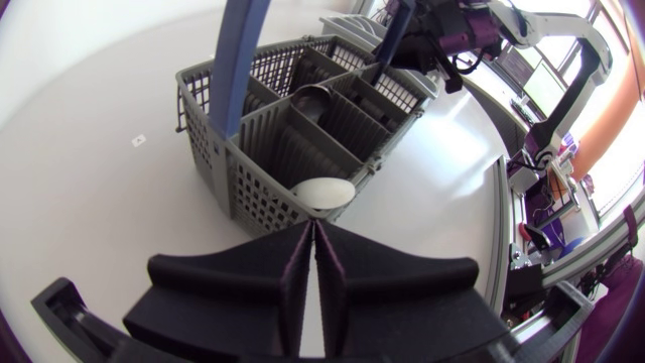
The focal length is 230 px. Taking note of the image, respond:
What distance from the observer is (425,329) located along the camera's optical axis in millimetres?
31

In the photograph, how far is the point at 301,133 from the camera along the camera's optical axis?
16.6cm

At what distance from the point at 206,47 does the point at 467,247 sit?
0.588 metres

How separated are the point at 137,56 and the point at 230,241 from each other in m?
0.416

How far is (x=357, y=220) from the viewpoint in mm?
251

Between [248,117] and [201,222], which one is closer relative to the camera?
[248,117]

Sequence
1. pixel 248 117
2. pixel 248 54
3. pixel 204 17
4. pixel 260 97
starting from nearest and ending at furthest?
pixel 248 54 < pixel 248 117 < pixel 260 97 < pixel 204 17

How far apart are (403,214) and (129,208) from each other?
0.323 m

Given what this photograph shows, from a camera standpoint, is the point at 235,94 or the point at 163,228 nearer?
the point at 235,94

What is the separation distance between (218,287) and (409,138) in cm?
39.8

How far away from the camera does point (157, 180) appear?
206 millimetres

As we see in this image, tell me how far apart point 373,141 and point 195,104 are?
0.143 metres

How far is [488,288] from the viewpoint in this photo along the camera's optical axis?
23.1cm

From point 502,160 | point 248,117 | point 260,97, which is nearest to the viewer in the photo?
point 248,117

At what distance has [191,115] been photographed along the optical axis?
0.148 meters

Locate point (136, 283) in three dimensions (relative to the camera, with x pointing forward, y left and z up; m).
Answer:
(0.140, 0.160, -0.108)

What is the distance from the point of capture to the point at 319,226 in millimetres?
90

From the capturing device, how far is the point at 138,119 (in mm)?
242

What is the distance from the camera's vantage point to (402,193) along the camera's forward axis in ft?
0.971

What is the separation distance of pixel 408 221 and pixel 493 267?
188mm

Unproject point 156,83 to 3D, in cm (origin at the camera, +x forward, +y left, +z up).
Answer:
(29.1, 25.4, 13.2)

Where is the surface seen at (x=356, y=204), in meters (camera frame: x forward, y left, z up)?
(0.264, -0.051, -0.047)
